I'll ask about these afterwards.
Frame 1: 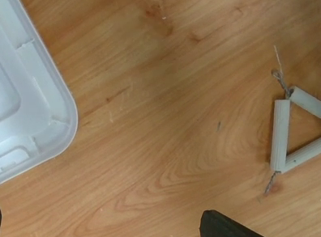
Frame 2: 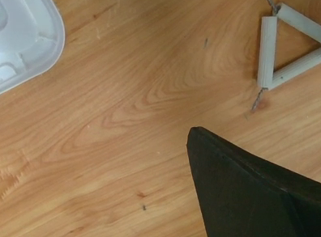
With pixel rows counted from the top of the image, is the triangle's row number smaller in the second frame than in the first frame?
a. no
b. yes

b. yes

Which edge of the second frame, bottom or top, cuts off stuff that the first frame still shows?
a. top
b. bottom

a. top

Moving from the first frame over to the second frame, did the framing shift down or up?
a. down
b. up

a. down

